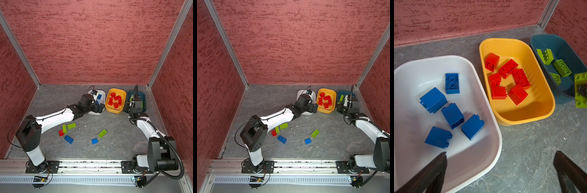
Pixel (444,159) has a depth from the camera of 3.7 inches.
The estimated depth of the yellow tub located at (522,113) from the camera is 11.6 inches.
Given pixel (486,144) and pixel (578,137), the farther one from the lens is pixel (578,137).
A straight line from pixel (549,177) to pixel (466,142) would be 8.1 inches long.
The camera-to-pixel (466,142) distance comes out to 9.8 inches.
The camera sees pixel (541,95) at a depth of 11.5 inches.
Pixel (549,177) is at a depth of 9.4 inches.
